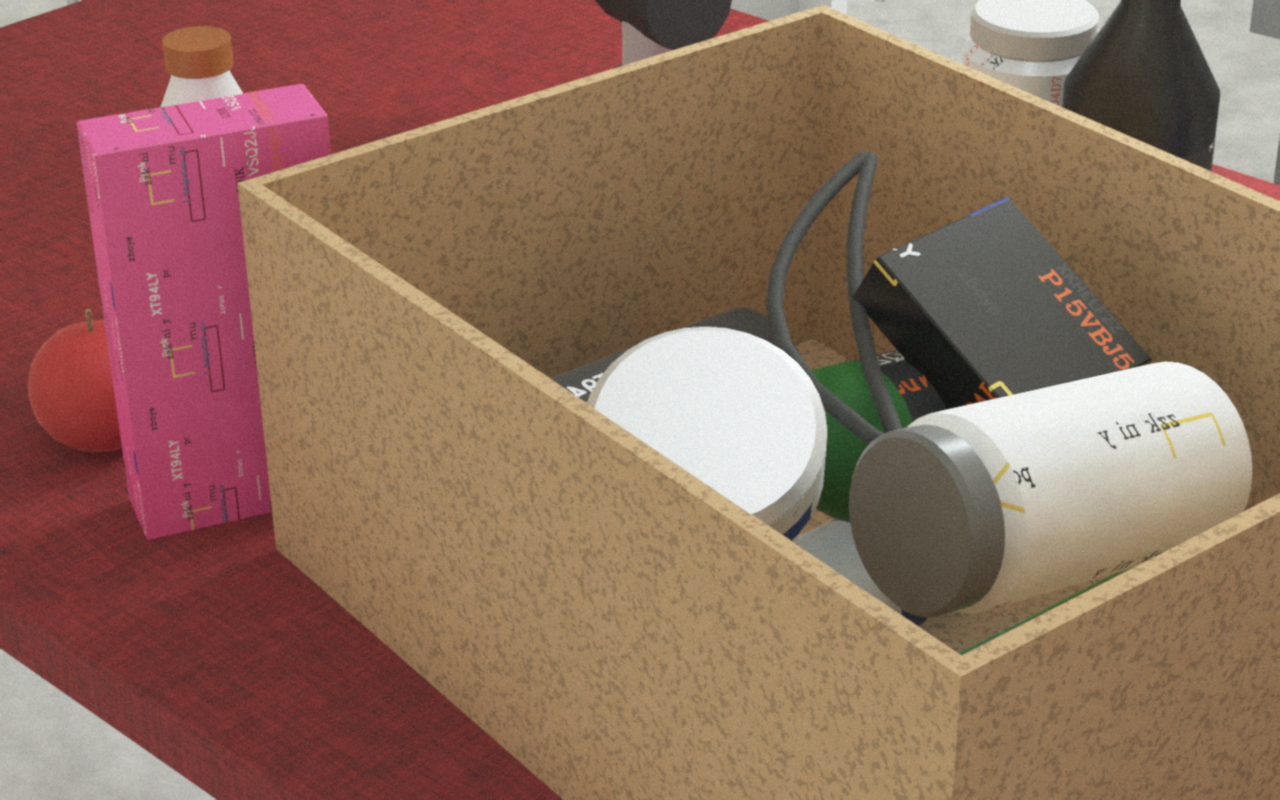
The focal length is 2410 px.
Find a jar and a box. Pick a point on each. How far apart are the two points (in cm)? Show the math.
Jar: pixel (1046, 488), depth: about 76.6 cm
Box: pixel (993, 311), depth: about 89.7 cm
Difference in the image plane: about 6.1 cm
Depth difference = 89.7 - 76.6 = 13.1 cm
Distance = sqrt(difference in the image plane^2 + depth difference^2) = sqrt(6.1^2 + 13.1^2) = 14.5 cm
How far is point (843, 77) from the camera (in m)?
1.080
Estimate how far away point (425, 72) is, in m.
1.460
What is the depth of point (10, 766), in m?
1.936
